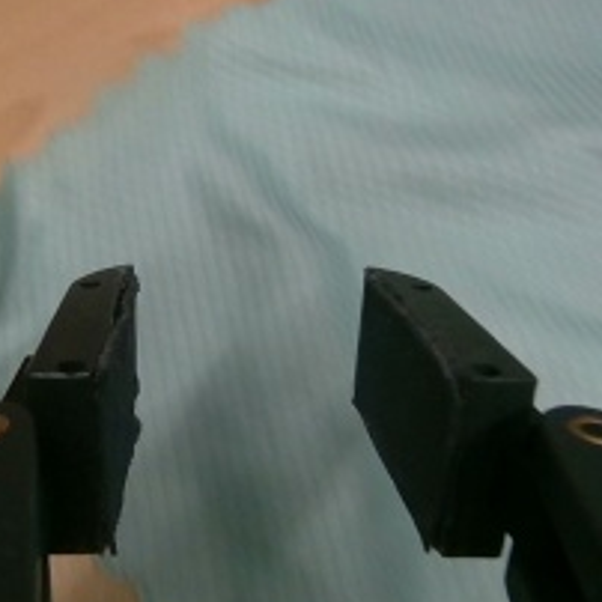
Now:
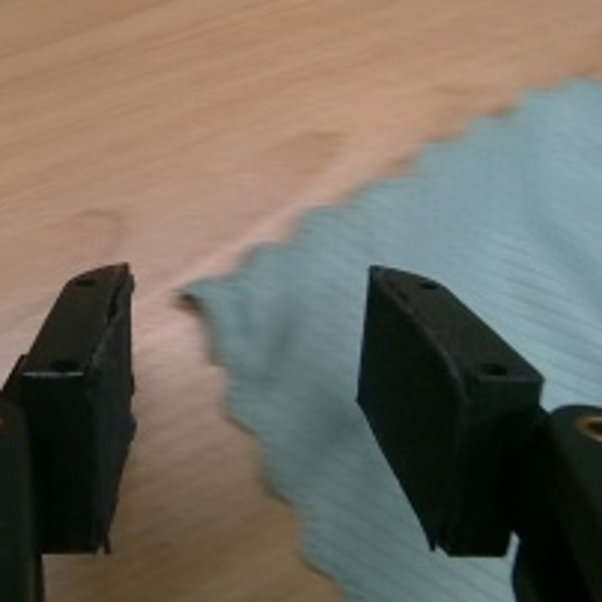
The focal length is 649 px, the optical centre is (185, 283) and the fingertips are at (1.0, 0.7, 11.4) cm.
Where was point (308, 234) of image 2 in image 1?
[13, 186]
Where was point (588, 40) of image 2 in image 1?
out of view
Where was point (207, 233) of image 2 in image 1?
out of view
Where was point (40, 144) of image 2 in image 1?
out of view
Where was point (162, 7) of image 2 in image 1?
out of view
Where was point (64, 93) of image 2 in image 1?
out of view
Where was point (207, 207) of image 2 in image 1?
out of view
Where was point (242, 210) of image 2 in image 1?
out of view
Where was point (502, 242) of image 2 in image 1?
[184, 155]
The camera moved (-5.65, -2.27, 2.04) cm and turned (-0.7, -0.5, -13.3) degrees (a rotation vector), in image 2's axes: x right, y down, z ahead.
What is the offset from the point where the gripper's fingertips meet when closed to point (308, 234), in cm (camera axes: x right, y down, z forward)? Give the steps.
Same point in image 1: (13, 186)
Lens distortion: small
Corrected for the turn = (13, 186) rotated by (0.7, 0.5, 13.3) degrees = (46, 142)
Parallax in x = 46 - 308 = -262 px
Pixels from centre = 46 - 185 = -139 px
Depth = (focal length × move right - pixels from centre × move ahead) / parallax = (649 × (-5.65) - (-139) × 2.04) / (-262) = (-3666.85 - (-283.56)) / (-262) = -3383.29 / (-262) = 12.9 cm
Right of the camera = (x - centre x) × depth / focal length = (308 - 185) × 12.9 / 649 = 2.4 cm
Down from the camera = (y - centre y) × depth / focal length = (234 - 283) × 12.9 / 649 = -1.0 cm
Offset = (right, down, depth) - fingertips = (2.4, -1.0, 12.9) - (1.0, 0.7, 11.4) = (1.4, -1.7, 1.5) cm
Would closing now pinch that exact spot? no
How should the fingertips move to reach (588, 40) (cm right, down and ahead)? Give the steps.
Same point in image 1: out of view, so can't triangulate
Depth by eye ≈ 15.8 cm
Right of the camera = (x - centre x) × depth / focal length = (588 - 185) × 15.8 / 649 = 9.8 cm
Down from the camera = (y - centre y) × depth / focal length = (40 - 283) × 15.8 / 649 = -5.9 cm
Offset = (right, down, depth) - fingertips = (9.8, -5.9, 15.8) - (1.0, 0.7, 11.4) = (8.8, -6.6, 4.4) cm
Would closing now pinch that exact spot? no
